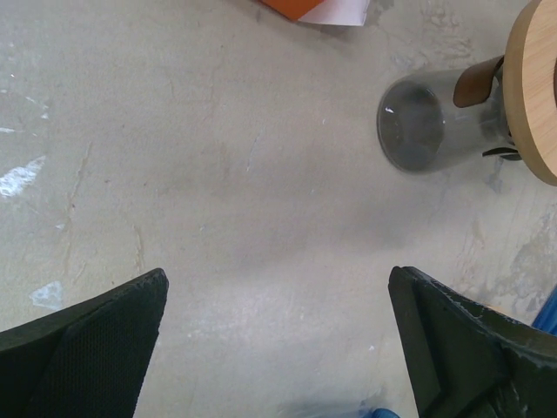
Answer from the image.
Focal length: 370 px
distance from the surface at [285, 252] to the surface at [261, 347] is roughly 7.5 centimetres
Seen from the camera, the surface at [138, 365] lies at a depth of 12.0 centimetres.
The z-distance from the camera to the surface at [102, 200] is 24.0 centimetres.
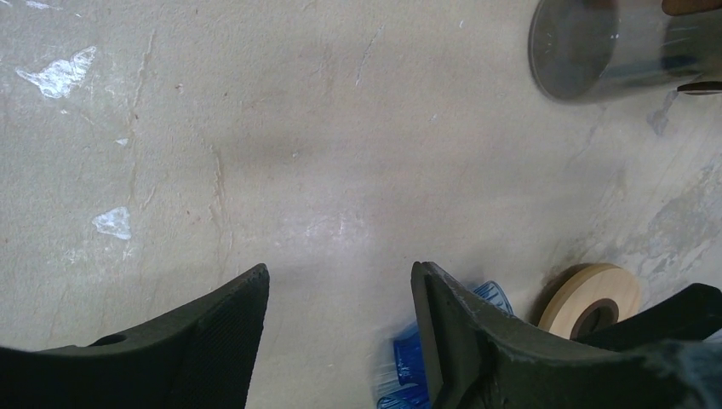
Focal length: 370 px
distance from the surface at [523, 24] to the surface at [231, 267] is roughly 24.2 centimetres
Seen from the camera, the surface at [366, 152] lies at a depth of 22.5 centimetres.
The z-distance from the camera to the surface at [231, 267] is 21.4 centimetres.
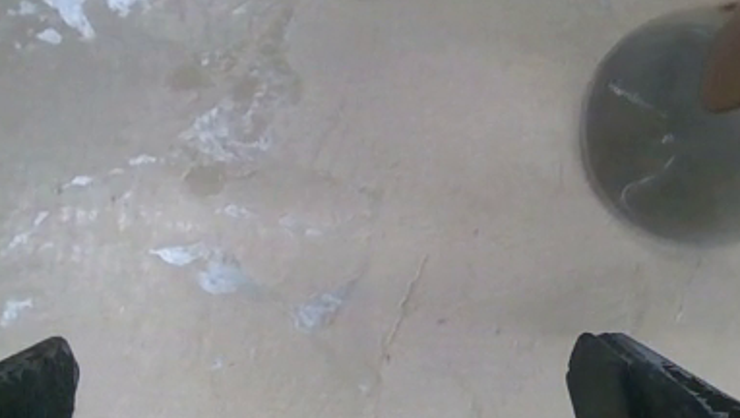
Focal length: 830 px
distance from the surface at [708, 341] to the surface at [324, 337] is roughly 14.9 centimetres
Seen from the camera, the surface at [163, 283] lies at a depth of 30.1 centimetres.
The z-distance from the camera to the surface at [99, 175] is 29.9 centimetres.
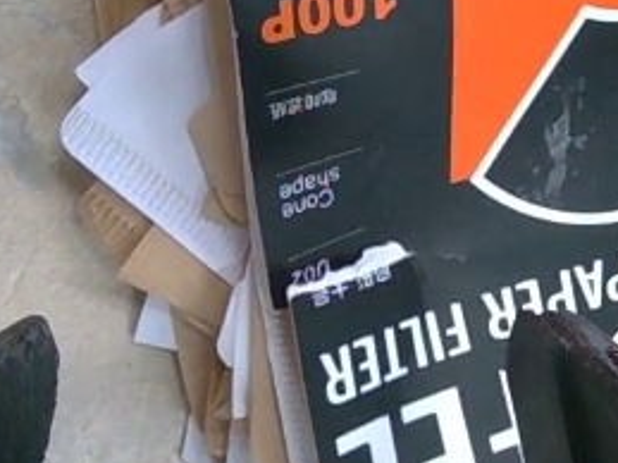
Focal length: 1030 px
distance from the surface at [13, 409] to the surface at [547, 96] is roughly 11.2 centimetres
Seen from the camera, the surface at [602, 316] lies at a depth of 20.7 centimetres.
The z-distance from the camera to the surface at [418, 87] is 17.7 centimetres.
